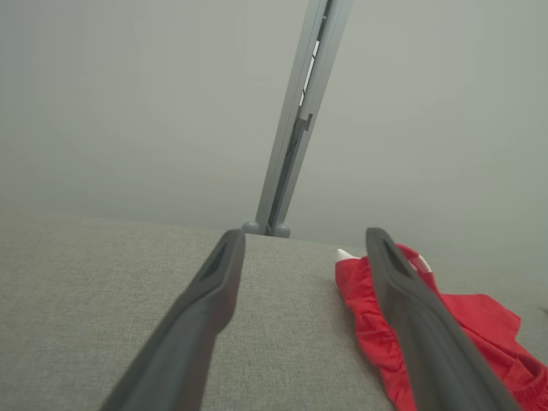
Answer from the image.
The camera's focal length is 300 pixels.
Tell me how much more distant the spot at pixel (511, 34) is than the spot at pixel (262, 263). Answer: It's 23.8 cm deeper.
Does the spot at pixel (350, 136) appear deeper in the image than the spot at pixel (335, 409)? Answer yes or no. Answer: Yes
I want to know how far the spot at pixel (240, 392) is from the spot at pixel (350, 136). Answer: They're about 56.5 cm apart.
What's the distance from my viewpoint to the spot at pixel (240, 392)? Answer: It's about 19.8 cm away.
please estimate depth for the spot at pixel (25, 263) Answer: That's 27.1 cm.
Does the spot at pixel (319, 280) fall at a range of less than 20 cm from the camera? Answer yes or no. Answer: No
